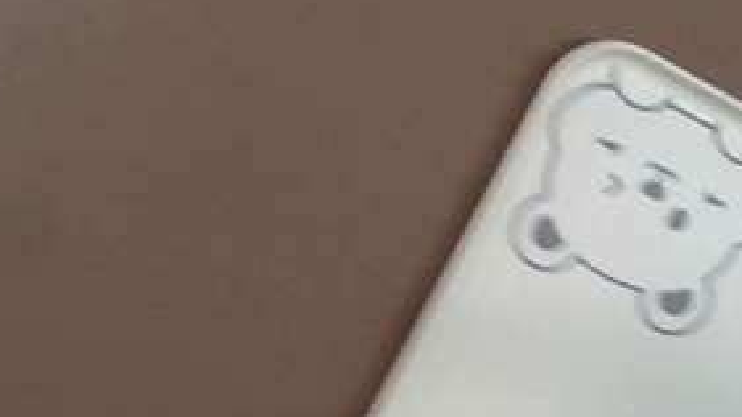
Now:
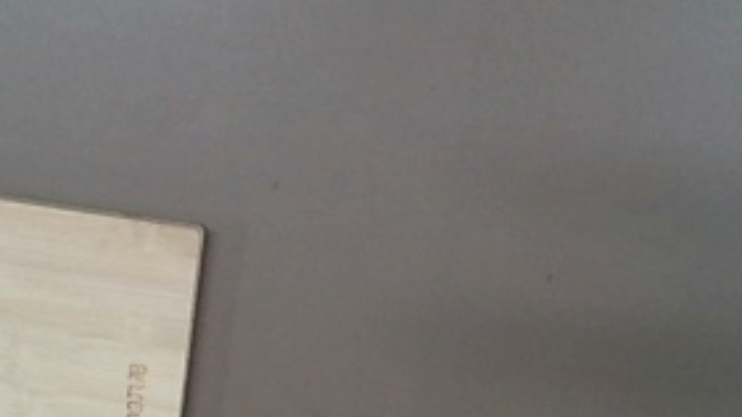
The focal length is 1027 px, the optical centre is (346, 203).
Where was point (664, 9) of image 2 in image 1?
[233, 87]
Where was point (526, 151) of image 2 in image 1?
[32, 220]
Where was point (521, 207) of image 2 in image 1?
[12, 287]
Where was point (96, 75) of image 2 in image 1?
out of view
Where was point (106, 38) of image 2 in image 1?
out of view
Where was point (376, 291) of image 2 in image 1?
out of view
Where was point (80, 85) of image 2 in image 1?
out of view
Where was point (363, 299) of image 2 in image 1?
out of view
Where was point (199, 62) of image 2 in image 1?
out of view
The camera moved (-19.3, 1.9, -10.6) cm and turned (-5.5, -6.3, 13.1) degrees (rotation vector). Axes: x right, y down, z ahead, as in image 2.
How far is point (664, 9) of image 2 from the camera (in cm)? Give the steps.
Same point in image 1: (233, 87)
Lens distortion: small
Without the rotation = (233, 87) rotated by (5.5, 6.3, -13.1) degrees = (310, 4)
Disparity in x = 310 - 664 = -354 px
Pixels from centre = 310 - 346 = -36 px
Depth = (focal length * move right - pixels from centre * move ahead) / disparity = (1027 * (-19.3) - (-36) * (-10.6)) / (-354) = (-19821.1 - 381.6) / (-354) = -20202.7 / (-354) = 57.1 cm
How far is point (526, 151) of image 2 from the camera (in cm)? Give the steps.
Same point in image 1: (32, 220)
Lens distortion: small
Without the rotation = (32, 220) rotated by (5.5, 6.3, -13.1) degrees = (152, 179)
Disparity in x = 152 - 526 = -374 px
Pixels from centre = 152 - 346 = -194 px
Depth = (focal length * move right - pixels from centre * move ahead) / disparity = (1027 * (-19.3) - (-194) * (-10.6)) / (-374) = (-19821.1 - 2056.4) / (-374) = -21877.5 / (-374) = 58.5 cm
